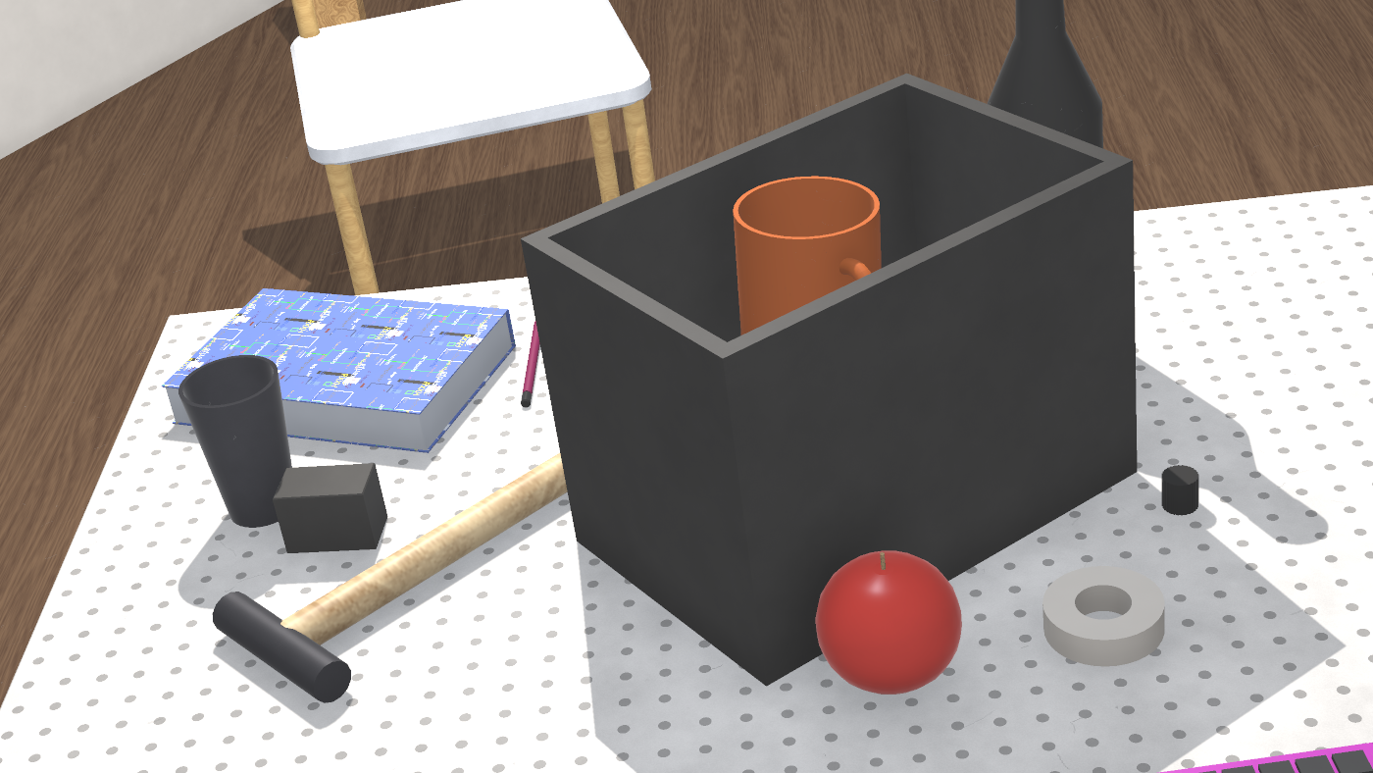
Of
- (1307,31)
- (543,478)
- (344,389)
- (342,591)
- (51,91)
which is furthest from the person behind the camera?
(51,91)

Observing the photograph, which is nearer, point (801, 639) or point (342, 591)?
point (801, 639)

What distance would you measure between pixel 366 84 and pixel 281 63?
143.5 centimetres

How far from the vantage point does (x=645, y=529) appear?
125.0cm

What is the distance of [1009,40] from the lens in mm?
3749

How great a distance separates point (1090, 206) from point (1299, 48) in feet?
8.317

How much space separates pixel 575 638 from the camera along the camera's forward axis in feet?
4.135

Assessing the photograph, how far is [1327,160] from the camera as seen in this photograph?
10.530ft

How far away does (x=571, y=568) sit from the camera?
1321 millimetres

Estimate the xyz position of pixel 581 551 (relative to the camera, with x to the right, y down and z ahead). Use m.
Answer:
(-0.067, 0.105, 1.335)

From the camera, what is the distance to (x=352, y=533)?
136.0cm

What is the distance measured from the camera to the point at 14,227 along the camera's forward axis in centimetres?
359.6

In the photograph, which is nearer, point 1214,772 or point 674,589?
point 1214,772

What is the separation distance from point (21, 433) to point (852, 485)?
2.092 m

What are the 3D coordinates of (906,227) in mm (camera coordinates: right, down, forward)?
(147, -107, 1402)

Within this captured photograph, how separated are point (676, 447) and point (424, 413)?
12.99 inches

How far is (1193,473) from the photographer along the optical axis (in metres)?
1.287
